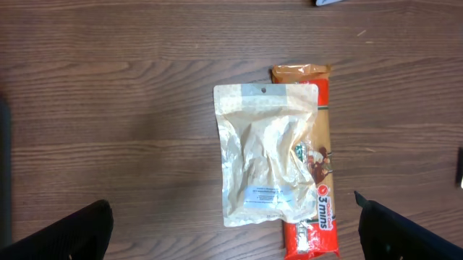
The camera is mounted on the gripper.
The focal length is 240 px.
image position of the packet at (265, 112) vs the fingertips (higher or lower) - higher
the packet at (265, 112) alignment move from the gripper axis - 0.052 m right, then 0.066 m down
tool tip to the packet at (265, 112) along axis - 0.278 m
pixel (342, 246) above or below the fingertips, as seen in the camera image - below
